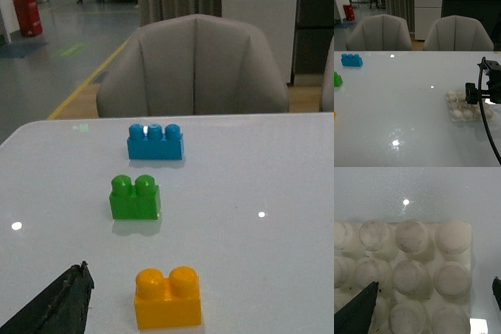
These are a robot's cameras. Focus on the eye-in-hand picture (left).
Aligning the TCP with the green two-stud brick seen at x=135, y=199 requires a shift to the left.
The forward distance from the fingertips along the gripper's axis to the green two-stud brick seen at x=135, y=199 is 36.9 cm.
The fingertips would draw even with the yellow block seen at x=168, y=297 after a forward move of 18.9 cm.
